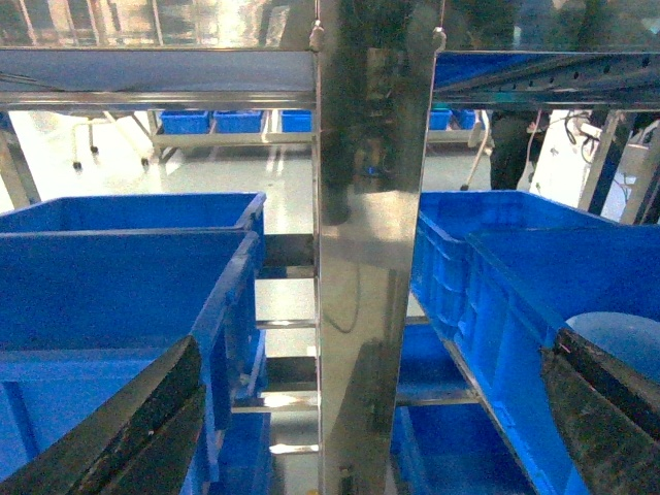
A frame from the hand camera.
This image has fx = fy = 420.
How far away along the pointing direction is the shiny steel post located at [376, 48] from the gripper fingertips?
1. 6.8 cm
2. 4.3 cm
1. 6.8 cm
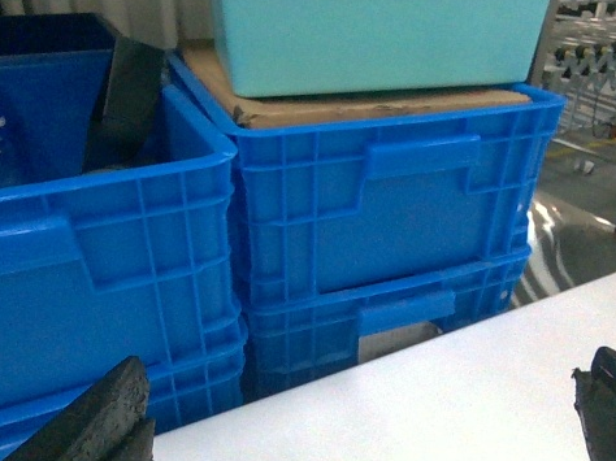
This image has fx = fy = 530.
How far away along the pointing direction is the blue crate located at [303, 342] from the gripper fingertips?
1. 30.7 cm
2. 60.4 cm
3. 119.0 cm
1. 30.7 cm
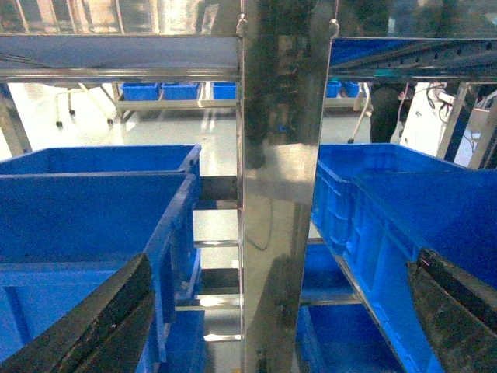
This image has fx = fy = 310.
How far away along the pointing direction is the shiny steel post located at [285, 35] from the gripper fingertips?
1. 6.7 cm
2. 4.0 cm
1. 6.7 cm
